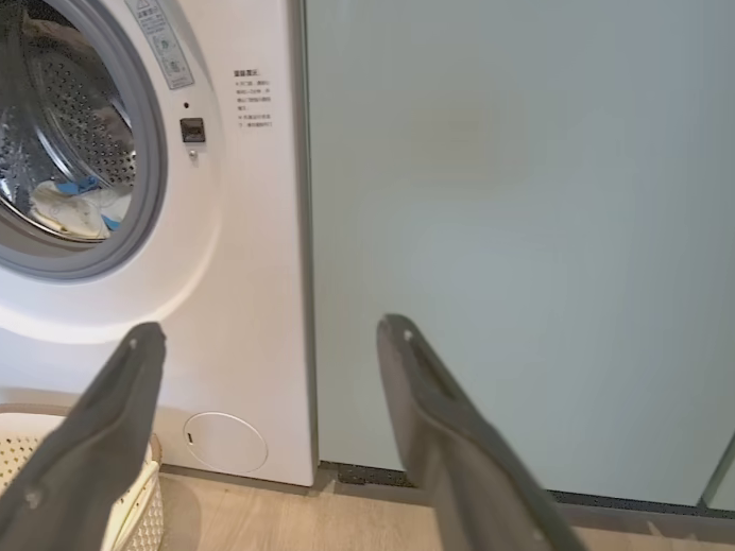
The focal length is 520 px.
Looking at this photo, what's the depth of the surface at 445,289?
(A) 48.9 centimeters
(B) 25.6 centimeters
(A) 48.9 centimeters
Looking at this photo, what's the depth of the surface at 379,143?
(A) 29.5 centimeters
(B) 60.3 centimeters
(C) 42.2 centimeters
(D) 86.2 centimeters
(C) 42.2 centimeters
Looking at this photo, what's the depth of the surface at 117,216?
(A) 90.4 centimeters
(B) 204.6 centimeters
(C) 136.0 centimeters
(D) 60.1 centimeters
(D) 60.1 centimeters
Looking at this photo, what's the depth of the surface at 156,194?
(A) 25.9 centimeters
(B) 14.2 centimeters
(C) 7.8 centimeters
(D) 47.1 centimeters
(D) 47.1 centimeters
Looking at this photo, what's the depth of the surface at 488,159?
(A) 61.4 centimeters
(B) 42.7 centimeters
(B) 42.7 centimeters
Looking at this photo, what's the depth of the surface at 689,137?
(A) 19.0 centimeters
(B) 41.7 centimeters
(B) 41.7 centimeters
